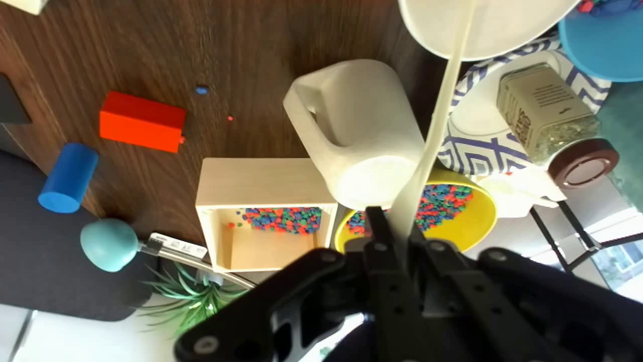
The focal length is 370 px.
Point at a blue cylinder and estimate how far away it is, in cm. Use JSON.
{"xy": [69, 177], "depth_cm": 33.2}
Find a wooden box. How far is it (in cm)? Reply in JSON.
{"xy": [250, 184], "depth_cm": 36.7}
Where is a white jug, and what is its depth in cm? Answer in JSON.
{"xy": [361, 115], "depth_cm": 26.8}
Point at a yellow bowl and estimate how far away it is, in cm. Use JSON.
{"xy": [476, 216], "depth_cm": 44.4}
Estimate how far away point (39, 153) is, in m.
0.36
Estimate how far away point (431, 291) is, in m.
0.12
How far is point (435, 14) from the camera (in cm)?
18.4
